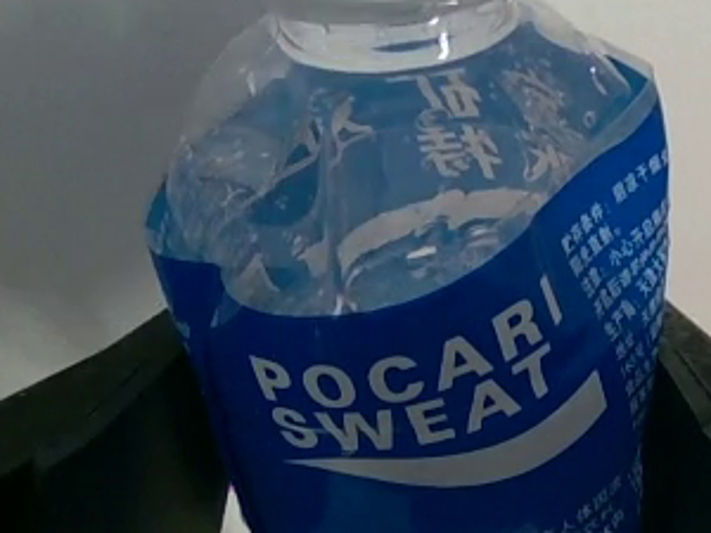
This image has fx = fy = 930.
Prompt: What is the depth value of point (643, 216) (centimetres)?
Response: Its depth is about 8.7 centimetres.

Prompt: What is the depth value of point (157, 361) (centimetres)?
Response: Its depth is about 10.6 centimetres.

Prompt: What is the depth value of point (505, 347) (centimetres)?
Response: Its depth is about 8.2 centimetres.

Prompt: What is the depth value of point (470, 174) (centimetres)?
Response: Its depth is about 8.1 centimetres.

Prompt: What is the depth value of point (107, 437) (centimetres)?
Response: Its depth is about 9.0 centimetres.

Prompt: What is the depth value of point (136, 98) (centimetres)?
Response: Its depth is about 17.0 centimetres.

